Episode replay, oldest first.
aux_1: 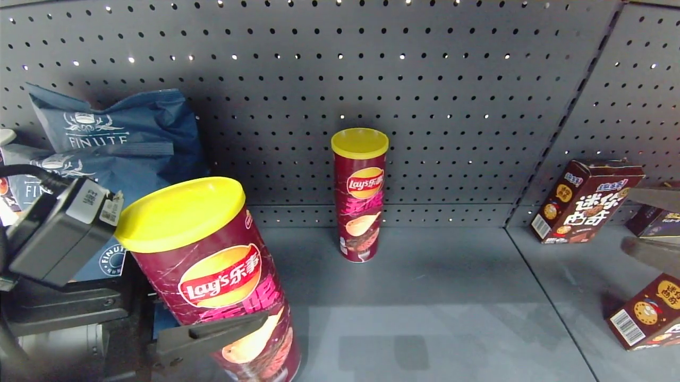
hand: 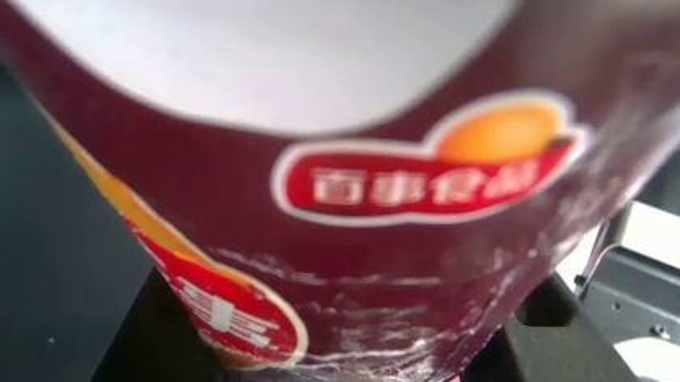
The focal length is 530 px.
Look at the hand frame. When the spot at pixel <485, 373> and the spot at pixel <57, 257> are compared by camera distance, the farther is the spot at pixel <57, 257>.
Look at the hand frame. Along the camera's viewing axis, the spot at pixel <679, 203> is 19 in out.
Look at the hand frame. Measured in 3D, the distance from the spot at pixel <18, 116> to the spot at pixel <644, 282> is 19 in.
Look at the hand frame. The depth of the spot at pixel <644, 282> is 18 in.
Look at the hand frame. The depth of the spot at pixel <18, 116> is 12 in.
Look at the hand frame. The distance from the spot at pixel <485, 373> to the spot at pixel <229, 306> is 2 in.
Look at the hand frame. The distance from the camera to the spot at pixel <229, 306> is 2 in.
